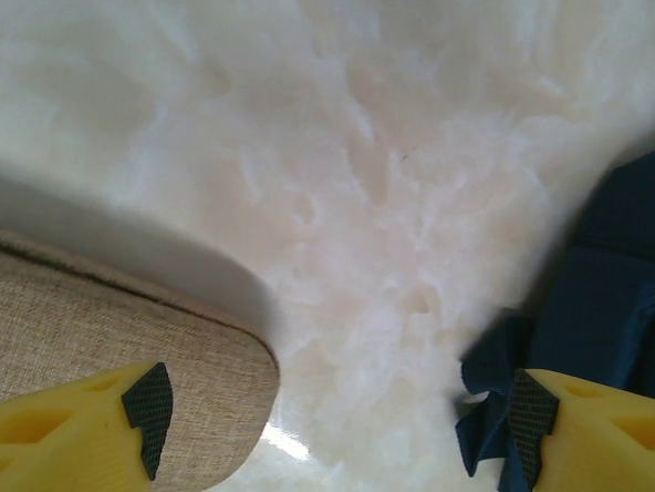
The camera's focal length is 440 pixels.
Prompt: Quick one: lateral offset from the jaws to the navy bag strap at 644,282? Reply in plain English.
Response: Compared with the fingertips, the navy bag strap at 644,282 sits off to the side by 11.5 cm to the right.

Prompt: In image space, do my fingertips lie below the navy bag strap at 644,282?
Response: Yes.

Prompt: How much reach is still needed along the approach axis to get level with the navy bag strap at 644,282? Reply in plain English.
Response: Moving straight along its axis, the tool tip reaches the level of the navy bag strap at 644,282 after 7.0 cm.

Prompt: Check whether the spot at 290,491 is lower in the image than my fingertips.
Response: Yes.

